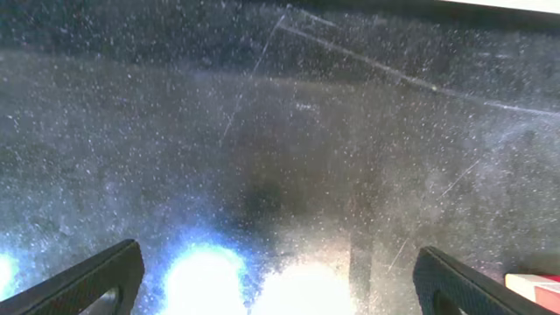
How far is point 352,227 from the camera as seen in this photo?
0.776ft

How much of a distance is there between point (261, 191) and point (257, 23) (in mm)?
148

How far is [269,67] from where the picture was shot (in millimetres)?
249

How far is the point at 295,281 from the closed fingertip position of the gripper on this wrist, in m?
0.146

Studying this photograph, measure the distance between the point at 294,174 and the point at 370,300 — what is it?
0.389ft

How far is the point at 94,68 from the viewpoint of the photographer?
0.791 ft

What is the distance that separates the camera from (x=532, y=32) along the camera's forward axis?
0.878ft

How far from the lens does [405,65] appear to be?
0.257m

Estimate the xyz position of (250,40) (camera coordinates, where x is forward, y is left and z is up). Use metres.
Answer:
(0.251, 0.024, 0.105)

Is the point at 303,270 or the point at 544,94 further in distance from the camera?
the point at 544,94

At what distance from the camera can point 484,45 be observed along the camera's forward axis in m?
0.263

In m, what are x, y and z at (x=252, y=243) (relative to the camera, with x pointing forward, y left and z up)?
(0.231, 0.021, -0.067)

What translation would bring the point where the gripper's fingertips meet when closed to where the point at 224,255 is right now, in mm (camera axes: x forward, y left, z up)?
(131, 43, -42)

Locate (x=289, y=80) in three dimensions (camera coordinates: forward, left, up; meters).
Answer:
(0.249, -0.009, 0.069)

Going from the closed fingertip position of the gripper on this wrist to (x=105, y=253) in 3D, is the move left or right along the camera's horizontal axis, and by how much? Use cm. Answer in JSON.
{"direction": "left", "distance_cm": 5.1}

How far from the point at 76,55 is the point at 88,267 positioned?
237 millimetres

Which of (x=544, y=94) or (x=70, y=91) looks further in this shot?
(x=544, y=94)

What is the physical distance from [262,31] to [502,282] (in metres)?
0.295

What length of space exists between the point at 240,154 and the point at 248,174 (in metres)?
0.018

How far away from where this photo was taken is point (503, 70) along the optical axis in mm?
262

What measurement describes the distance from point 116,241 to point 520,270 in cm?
33.3

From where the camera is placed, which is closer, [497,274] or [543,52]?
[497,274]

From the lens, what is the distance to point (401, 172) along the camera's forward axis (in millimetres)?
245

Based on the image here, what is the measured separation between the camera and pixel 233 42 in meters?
0.250

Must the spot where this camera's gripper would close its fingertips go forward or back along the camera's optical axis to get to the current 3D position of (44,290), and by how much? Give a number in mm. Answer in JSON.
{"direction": "back", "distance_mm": 31}
